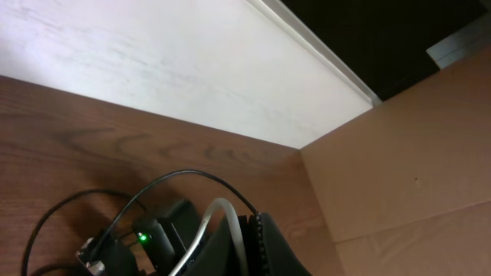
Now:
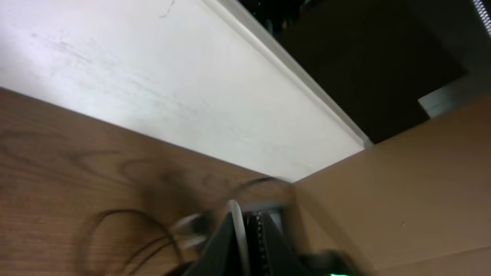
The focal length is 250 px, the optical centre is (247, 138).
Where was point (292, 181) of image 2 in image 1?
[299, 147]
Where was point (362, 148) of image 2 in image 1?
[370, 107]
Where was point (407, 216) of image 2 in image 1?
[420, 173]
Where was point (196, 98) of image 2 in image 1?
[186, 64]
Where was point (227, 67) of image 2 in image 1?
[215, 25]
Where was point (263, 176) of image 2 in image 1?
[268, 144]
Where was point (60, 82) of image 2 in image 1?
[35, 57]
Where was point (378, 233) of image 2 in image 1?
[389, 192]
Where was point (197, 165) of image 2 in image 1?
[198, 138]
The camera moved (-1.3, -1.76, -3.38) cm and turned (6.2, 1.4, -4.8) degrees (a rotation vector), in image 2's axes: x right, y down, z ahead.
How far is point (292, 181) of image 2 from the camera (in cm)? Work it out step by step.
In image 1: (299, 147)
Lens distortion: small
Corrected for the turn = (299, 147) rotated by (-6.2, -1.4, 4.8) degrees = (291, 178)
Shift in y = 178 − 181 = -3 px, too small to triangulate
Estimated depth ≈ 114.7 cm
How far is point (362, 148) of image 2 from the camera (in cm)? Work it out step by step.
In image 1: (370, 107)
Lens distortion: small
Corrected for the turn = (370, 107) rotated by (-6.2, -1.4, 4.8) degrees = (363, 144)
Shift in y = 144 − 148 = -4 px, too small to triangulate
Estimated depth ≈ 99.0 cm
